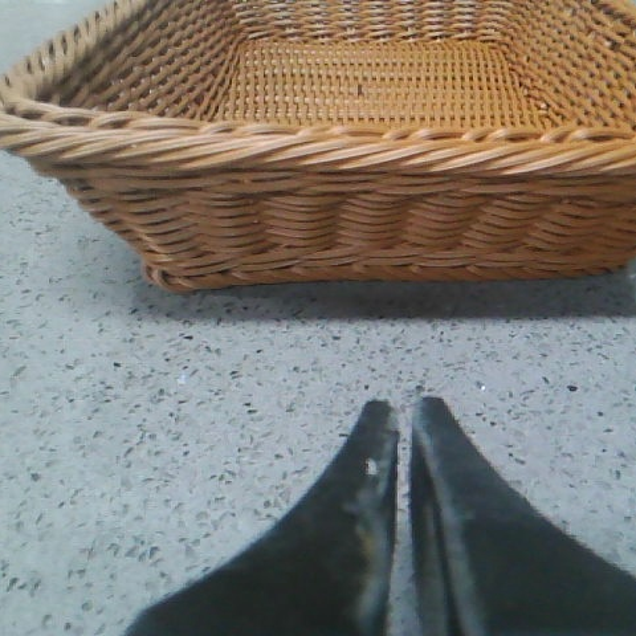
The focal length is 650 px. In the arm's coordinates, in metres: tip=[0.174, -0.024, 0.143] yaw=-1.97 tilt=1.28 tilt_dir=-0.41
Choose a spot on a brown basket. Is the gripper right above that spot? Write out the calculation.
Brown basket: pixel (270, 139)
Where the gripper would land: (386, 589)
Gap right in the picture: about -0.035 m
Gap up in the picture: about 0.080 m
Picture right, in the arm's axes = (cos(yaw), sin(yaw)) = (cos(-1.97), sin(-1.97)) = (-0.389, -0.921)
Picture up, in the arm's axes = (-sin(yaw), cos(yaw)) = (0.921, -0.389)
Move = gap right * picture right + gap up * picture up = -0.035 * (-0.389, -0.921) + 0.080 * (0.921, -0.389) = (0.087, 0.001) m
Target = tip + move = (0.174, -0.024) + (0.087, 0.001) = (0.261, -0.023) m
Length of the move = sqrt(0.087^2 + 0.001^2) = 0.087 m
Lined up (within 0.02 m)? 0.087 >= 0.02, so no
